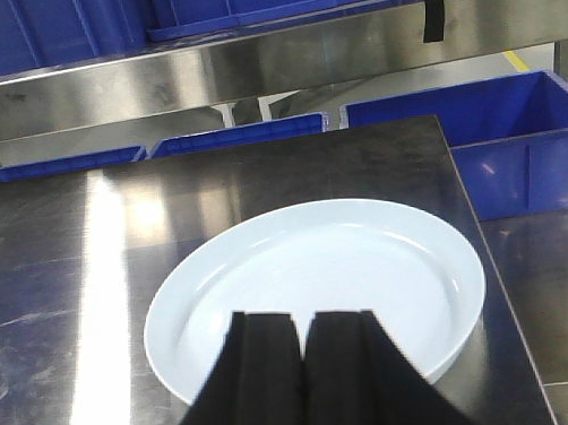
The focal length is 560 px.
* **pixel (539, 142) depth:** 1051 millimetres
* **closer one (pixel (234, 74), pixel (266, 277)):** pixel (266, 277)
* **pixel (211, 400)-pixel (34, 114) closer to camera:** pixel (211, 400)
* **line length pixel (415, 29) to pixel (539, 142):** 665 millimetres
* **more remote of pixel (109, 349) and pixel (415, 29):** pixel (415, 29)
